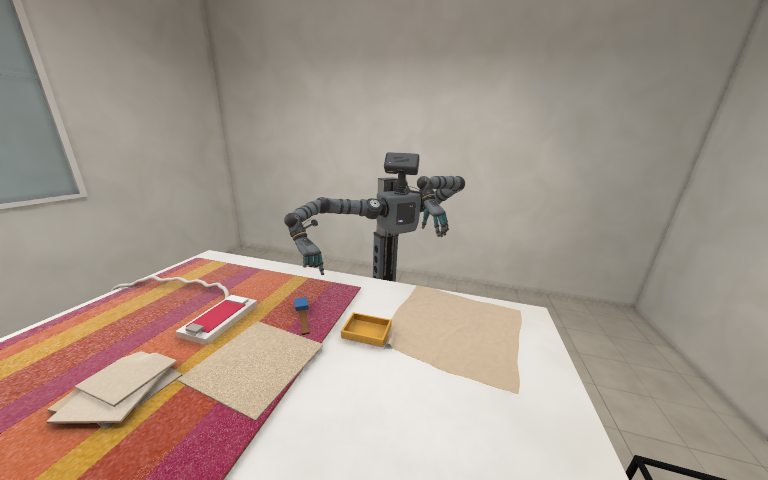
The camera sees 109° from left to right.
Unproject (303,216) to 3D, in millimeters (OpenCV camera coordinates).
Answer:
(-345, -101, 1172)

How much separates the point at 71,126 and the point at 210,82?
1.387m

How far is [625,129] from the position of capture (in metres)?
2.196

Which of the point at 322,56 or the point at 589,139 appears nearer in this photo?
the point at 589,139

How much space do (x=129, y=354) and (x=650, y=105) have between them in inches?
134.77

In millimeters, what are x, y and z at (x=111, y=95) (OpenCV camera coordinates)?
(-2161, -1146, 2171)

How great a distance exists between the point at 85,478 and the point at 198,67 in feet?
11.324

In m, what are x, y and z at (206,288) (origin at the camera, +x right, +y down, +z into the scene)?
(-0.821, 0.224, 1.266)

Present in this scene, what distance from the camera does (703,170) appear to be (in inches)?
81.30

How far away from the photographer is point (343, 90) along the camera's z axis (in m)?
2.690

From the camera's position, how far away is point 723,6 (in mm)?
1844

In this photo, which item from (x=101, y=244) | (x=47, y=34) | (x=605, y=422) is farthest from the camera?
(x=101, y=244)

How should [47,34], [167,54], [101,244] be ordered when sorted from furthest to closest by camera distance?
[167,54] → [101,244] → [47,34]

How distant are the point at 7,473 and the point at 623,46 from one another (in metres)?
3.533

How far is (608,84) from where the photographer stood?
7.004 feet

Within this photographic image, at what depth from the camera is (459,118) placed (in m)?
2.494

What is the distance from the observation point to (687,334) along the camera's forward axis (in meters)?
2.015

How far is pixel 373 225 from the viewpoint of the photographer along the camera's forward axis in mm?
3077

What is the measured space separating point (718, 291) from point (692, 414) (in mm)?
838

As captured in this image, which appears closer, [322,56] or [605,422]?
[605,422]

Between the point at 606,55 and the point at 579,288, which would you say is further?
the point at 579,288

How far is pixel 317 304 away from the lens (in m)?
1.179

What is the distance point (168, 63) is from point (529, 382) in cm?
363.4
